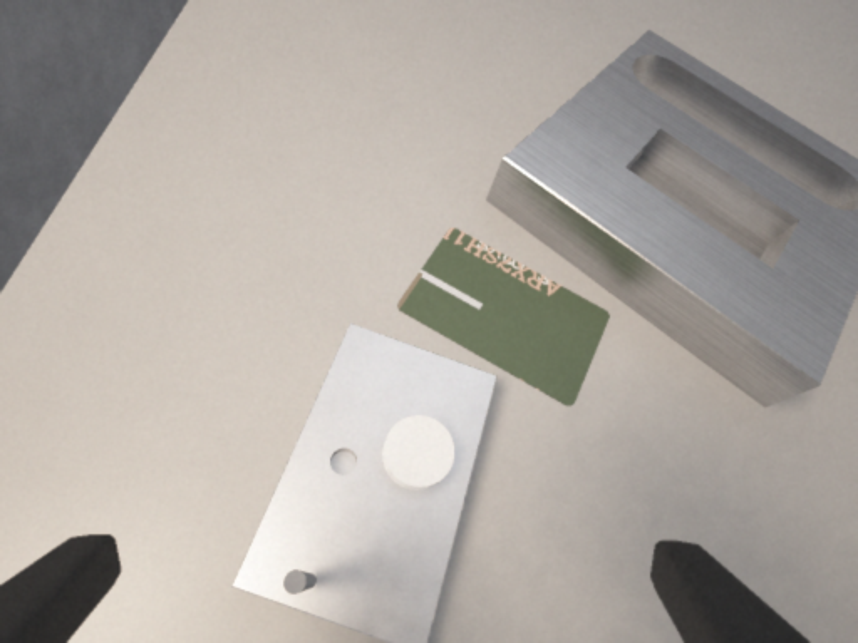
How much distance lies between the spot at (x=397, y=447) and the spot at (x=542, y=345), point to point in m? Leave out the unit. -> 0.08
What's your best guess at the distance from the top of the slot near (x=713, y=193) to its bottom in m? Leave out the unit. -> 0.02
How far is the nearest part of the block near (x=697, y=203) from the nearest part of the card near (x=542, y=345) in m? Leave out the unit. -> 0.01
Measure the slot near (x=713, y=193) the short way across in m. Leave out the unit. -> 0.04
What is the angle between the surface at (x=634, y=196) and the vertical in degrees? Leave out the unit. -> 90
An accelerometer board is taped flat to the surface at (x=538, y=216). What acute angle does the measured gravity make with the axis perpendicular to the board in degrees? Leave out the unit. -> 90
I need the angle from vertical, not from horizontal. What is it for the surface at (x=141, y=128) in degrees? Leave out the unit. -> 90
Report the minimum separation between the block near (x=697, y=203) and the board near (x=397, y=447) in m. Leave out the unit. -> 0.08
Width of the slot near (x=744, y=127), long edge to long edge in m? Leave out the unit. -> 0.04
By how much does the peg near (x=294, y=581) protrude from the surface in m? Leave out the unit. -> 0.07
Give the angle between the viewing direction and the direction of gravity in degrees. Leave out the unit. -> 29
